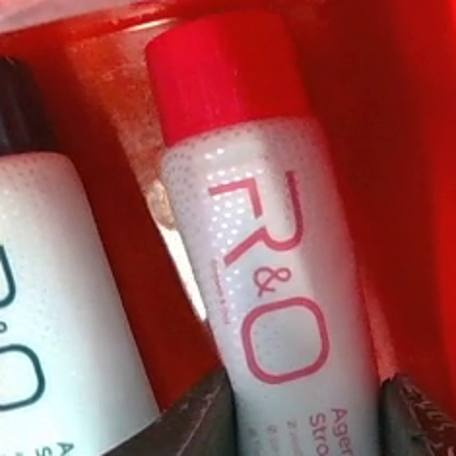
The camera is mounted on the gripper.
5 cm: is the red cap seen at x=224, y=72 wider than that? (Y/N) N
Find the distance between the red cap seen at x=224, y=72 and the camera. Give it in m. About 0.122 m
